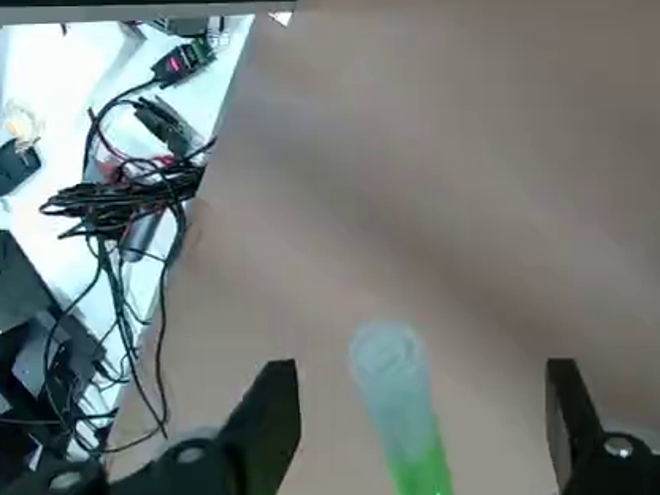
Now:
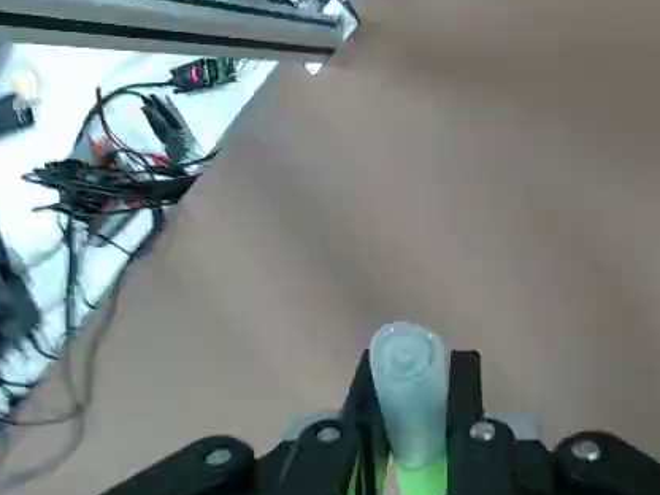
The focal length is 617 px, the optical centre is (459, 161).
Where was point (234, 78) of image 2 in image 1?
[213, 57]
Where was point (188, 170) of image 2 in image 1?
[195, 161]
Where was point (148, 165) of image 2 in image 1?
[157, 168]
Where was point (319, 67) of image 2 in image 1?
[290, 16]
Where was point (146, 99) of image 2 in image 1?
[136, 103]
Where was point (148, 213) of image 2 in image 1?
[170, 215]
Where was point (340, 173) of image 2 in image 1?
[340, 117]
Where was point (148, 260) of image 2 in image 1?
[183, 262]
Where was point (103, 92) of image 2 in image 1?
[95, 111]
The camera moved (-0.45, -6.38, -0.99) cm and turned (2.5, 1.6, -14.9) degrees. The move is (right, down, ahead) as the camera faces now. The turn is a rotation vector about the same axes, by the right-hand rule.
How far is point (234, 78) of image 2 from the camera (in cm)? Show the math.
Match in image 1: (213, 57)
Lens distortion: small
Corrected for the turn = (213, 57) rotated by (-2.5, -1.6, 14.9) degrees = (227, 21)
Parallax in y = 21 − 78 = -57 px
Pixels from centre = 21 − 161 = -140 px
Depth = (focal length × move down − pixels from centre × move ahead) ÷ parallax = (617 × (-6.38) − (-140) × (-0.99)) ÷ (-57) = (-3936.46 − 138.6) ÷ (-57) = -4075.06 ÷ (-57) = 71.5 cm
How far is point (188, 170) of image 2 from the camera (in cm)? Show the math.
Match in image 1: (195, 161)
Lens distortion: small
Corrected for the turn = (195, 161) rotated by (-2.5, -1.6, 14.9) degrees = (180, 117)
Parallax in y = 117 − 170 = -53 px
Pixels from centre = 117 − 161 = -44 px
Depth = (focal length × move down − pixels from centre × move ahead) ÷ parallax = (617 × (-6.38) − (-44) × (-0.99)) ÷ (-53) = (-3936.46 − 43.56) ÷ (-53) = -3980.02 ÷ (-53) = 75.1 cm
